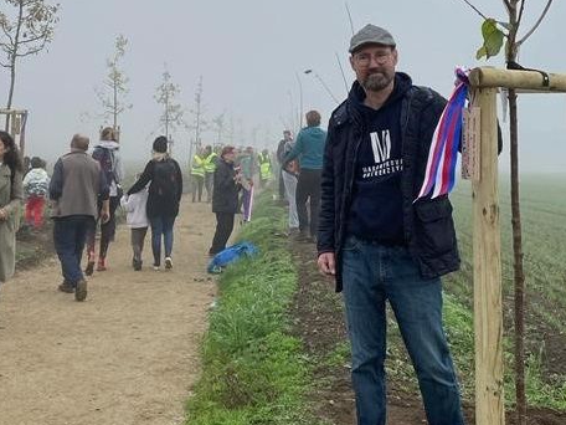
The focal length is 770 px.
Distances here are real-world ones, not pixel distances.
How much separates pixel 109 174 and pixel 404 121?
9.24 m

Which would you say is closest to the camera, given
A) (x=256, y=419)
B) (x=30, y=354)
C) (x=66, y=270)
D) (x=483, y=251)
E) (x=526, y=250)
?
(x=483, y=251)

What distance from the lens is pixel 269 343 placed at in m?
7.04

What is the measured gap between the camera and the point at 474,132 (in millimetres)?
2908

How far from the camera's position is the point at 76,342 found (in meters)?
7.78

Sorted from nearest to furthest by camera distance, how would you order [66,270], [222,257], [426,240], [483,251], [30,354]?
[483,251], [426,240], [30,354], [66,270], [222,257]

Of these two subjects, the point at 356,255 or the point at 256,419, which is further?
the point at 256,419

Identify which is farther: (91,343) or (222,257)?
(222,257)

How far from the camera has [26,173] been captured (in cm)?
1547

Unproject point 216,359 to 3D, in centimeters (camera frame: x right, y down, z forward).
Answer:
(-61, 134, 701)

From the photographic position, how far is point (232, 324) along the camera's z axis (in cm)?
755

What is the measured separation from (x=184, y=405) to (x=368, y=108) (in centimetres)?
319

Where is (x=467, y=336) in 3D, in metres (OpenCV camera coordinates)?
(1.70, 1.14, 7.24)

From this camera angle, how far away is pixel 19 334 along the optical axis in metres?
7.94

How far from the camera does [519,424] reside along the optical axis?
3134mm

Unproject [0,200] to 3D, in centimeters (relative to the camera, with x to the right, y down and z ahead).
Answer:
(-298, -12, 791)

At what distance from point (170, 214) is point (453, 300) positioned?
4.75 m

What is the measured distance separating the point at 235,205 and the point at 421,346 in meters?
10.0

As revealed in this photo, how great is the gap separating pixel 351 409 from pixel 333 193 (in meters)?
1.88

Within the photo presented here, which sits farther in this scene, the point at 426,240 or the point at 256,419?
the point at 256,419

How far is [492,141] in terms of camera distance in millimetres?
2892

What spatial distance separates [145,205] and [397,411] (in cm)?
766

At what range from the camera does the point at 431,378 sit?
3.69m
